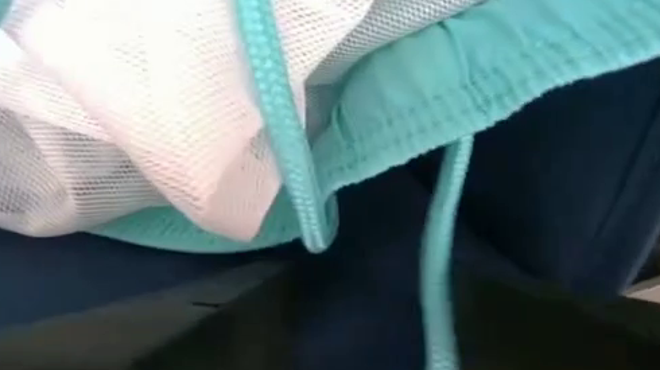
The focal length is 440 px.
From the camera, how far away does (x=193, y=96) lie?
3.54 inches

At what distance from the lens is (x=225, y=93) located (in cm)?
9.1

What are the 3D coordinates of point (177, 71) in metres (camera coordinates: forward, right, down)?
(0.089, -0.031, -0.023)

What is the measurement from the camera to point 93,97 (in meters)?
0.091

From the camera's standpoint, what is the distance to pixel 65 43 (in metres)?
0.091

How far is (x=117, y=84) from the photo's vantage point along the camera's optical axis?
91 millimetres

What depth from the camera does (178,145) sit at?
0.091 metres

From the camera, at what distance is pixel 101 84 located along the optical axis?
91 mm

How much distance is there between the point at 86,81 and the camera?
9.1 centimetres

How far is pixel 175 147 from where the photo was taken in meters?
0.091

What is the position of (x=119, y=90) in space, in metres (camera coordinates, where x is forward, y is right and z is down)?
(0.090, -0.044, -0.019)
